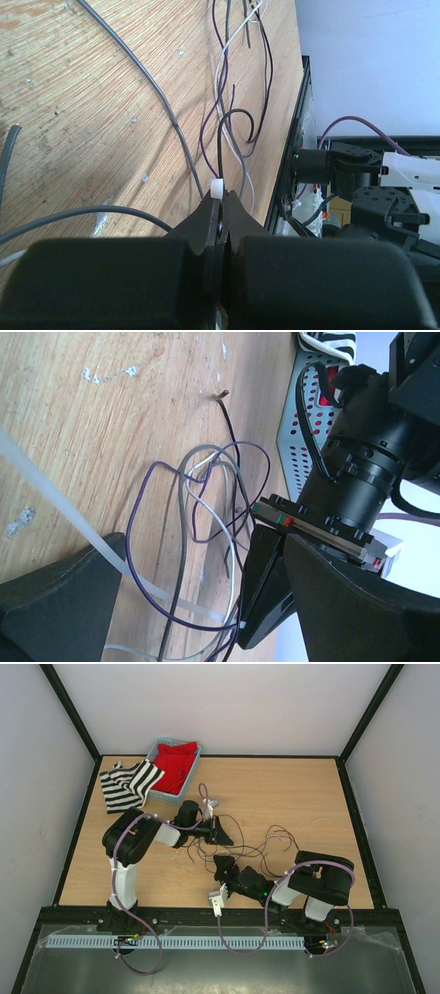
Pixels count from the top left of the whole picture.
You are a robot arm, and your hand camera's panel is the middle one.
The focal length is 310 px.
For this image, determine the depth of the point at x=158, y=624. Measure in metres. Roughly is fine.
The point at x=158, y=624 sits about 0.20 m away.
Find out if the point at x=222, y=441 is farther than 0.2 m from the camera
Yes.
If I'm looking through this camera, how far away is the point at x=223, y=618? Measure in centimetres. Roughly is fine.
Depth: 31 cm.
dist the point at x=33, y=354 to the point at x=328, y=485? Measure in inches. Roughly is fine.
My estimate is 7 in.
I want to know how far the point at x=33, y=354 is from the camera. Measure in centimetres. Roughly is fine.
Depth: 10 cm.
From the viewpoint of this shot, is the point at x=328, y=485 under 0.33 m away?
Yes.
